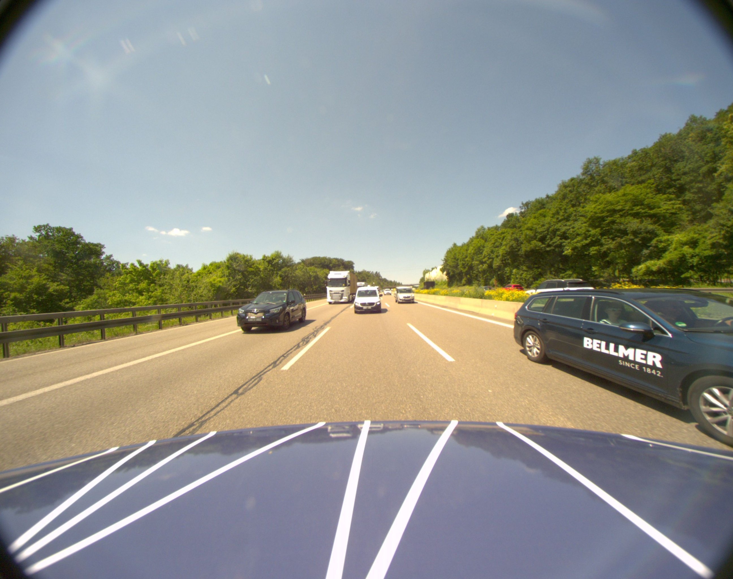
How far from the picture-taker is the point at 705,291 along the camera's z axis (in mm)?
18718

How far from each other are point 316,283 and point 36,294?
170ft

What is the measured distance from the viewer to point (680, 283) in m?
25.6

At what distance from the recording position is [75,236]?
48.8 metres

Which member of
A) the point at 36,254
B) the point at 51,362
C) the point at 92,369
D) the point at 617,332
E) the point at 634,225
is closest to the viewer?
the point at 617,332

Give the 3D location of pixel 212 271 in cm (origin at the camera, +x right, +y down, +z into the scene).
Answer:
(-1974, -266, 3261)

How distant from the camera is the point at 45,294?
3912cm

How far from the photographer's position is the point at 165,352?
7.64 meters

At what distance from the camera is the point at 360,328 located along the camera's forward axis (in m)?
11.4

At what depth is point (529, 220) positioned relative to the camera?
141 feet

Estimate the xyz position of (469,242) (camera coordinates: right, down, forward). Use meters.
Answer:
(29.13, -14.30, 74.05)

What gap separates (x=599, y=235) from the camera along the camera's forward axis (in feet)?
101

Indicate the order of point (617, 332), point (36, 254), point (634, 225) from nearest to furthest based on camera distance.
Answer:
point (617, 332)
point (634, 225)
point (36, 254)

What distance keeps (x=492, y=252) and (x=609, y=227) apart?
26.5 m

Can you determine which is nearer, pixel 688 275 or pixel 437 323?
pixel 437 323

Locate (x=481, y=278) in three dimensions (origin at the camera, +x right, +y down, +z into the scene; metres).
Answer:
(30.30, -3.56, 68.51)

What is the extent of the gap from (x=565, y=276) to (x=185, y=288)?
4842 cm

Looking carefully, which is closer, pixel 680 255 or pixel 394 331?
pixel 394 331

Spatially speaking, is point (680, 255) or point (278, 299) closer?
point (278, 299)

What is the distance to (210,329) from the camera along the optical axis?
1234cm

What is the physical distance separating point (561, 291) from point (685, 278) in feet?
75.4

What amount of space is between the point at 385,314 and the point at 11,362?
1476 cm

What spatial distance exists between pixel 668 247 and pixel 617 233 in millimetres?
4510
